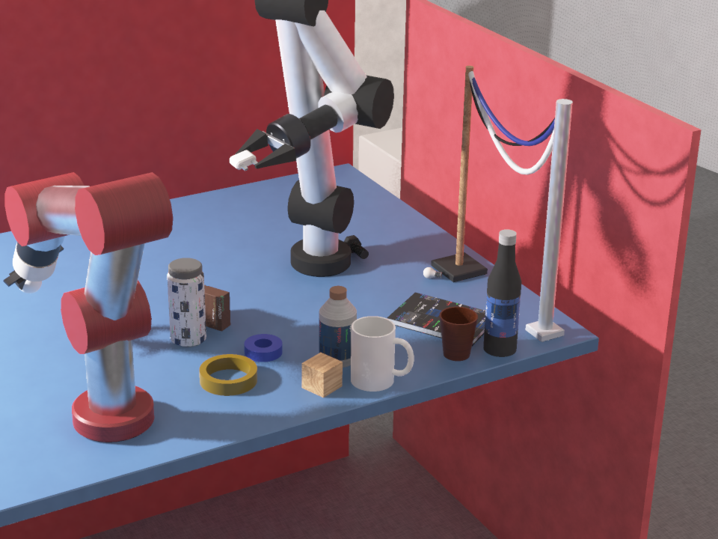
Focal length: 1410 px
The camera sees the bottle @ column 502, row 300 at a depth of 8.1 ft.
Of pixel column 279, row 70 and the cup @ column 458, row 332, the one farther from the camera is pixel column 279, row 70.
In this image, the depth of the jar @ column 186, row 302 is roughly 8.2 ft.
